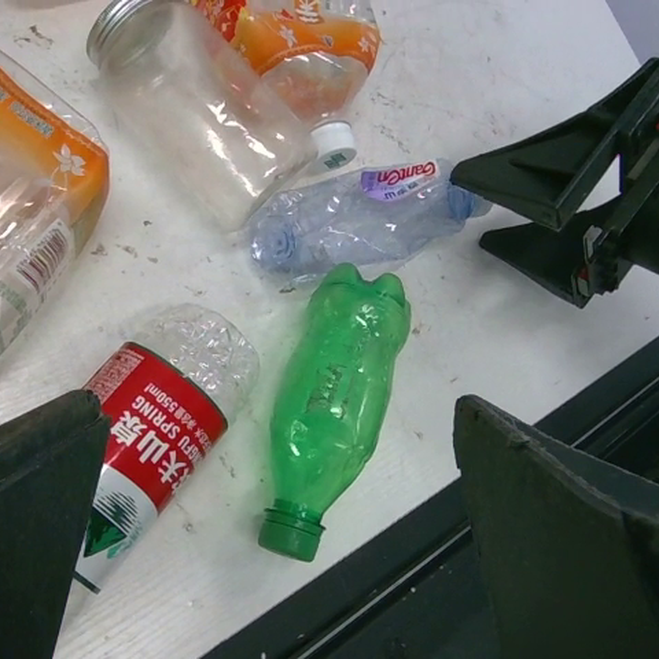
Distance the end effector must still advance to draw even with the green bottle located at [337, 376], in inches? 4.0 in along the approach axis.
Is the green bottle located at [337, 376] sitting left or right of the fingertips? My answer: right.
